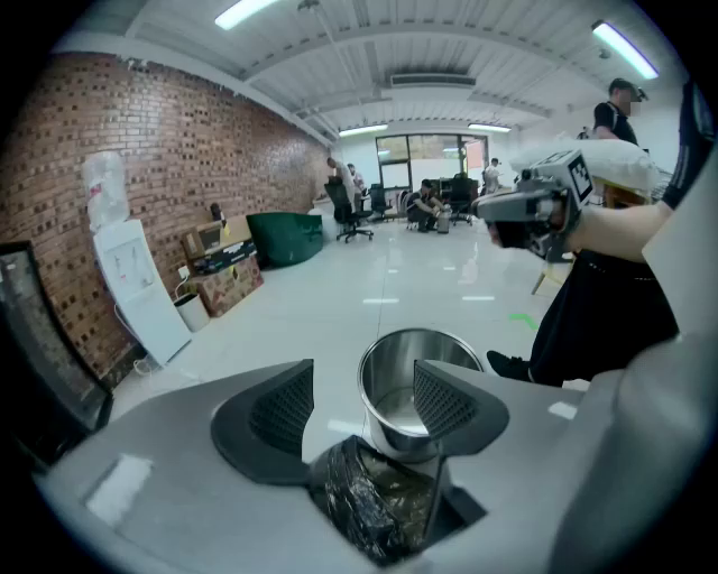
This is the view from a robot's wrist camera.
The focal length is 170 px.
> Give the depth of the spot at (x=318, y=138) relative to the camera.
Roughly 11.9ft.
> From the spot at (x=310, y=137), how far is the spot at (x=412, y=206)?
Roughly 10.1ft.
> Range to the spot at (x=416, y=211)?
Roughly 9.9ft.
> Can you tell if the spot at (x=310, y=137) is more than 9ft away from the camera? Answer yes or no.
Yes.
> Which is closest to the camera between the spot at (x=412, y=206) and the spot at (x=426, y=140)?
The spot at (x=412, y=206).
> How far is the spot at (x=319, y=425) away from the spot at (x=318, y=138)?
Roughly 17.8ft.
